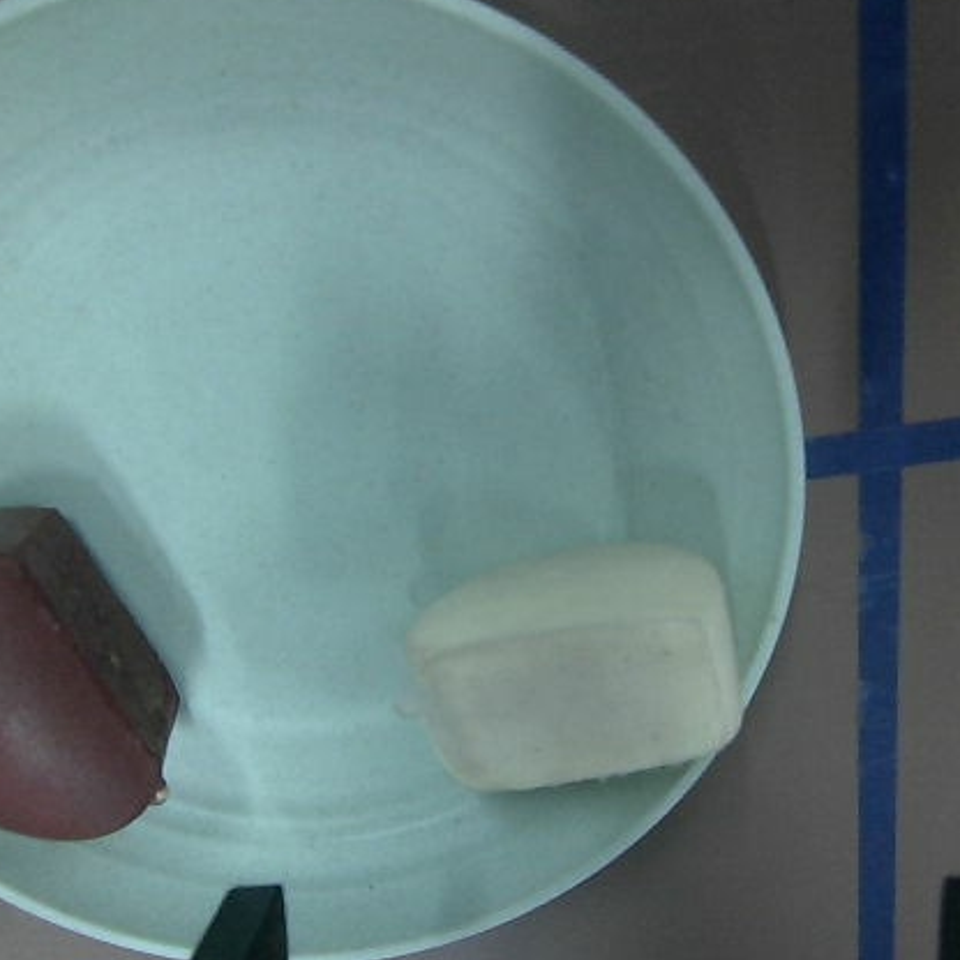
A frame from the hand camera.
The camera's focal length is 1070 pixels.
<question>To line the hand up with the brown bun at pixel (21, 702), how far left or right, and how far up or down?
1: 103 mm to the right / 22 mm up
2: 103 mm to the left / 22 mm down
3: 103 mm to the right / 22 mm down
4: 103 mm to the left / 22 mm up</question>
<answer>4</answer>
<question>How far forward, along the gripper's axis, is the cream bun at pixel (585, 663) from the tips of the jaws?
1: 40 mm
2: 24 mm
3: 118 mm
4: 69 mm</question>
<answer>1</answer>
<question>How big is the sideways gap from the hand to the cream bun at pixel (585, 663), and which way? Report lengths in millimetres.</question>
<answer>1 mm to the left</answer>
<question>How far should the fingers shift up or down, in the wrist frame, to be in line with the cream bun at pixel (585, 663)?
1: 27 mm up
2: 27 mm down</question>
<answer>1</answer>
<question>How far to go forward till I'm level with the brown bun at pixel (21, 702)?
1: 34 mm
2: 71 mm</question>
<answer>1</answer>
